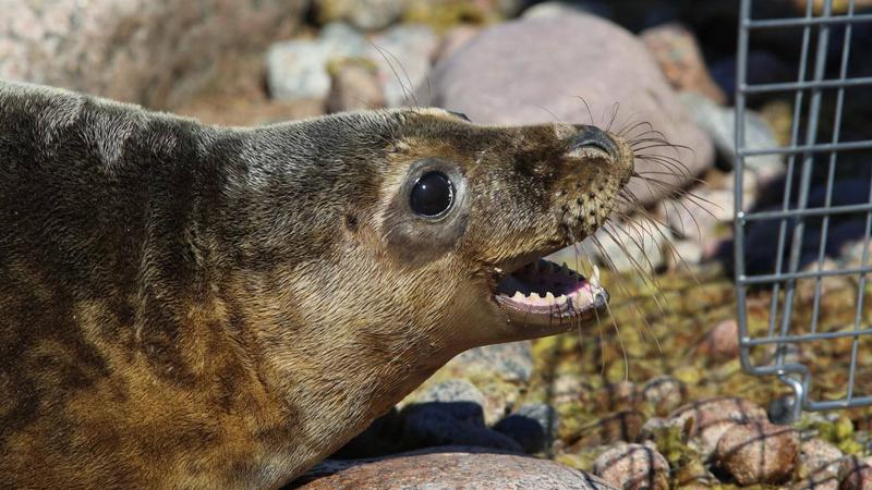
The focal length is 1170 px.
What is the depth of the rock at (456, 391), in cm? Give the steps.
Edge pixels: (419, 395), (485, 400)
Actual size ≈ 32.7 cm
Size in pixels = sqrt((485 - 419)^2 + (400 - 395)^2) = 66 px
Depth = focal length * actual size / size in pixels = 1170 * 32.7 / 66 = 579.7 cm
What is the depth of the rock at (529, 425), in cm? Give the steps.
Edge pixels: (492, 427), (556, 427)
Actual size ≈ 31.1 cm
Size in pixels = 556 - 492 = 64 px
Depth = focal length * actual size / size in pixels = 1170 * 31.1 / 64 = 568.5 cm
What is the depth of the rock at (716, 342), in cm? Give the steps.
Edge pixels: (720, 321), (720, 360)
Actual size ≈ 21.4 cm
Size in pixels = 360 - 321 = 39 px
Depth = focal length * actual size / size in pixels = 1170 * 21.4 / 39 = 642.0 cm
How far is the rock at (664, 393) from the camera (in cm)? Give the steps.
Edge pixels: (641, 394), (687, 394)
Actual size ≈ 23.2 cm
Size in pixels = 687 - 641 = 46 px
Depth = focal length * actual size / size in pixels = 1170 * 23.2 / 46 = 590.1 cm
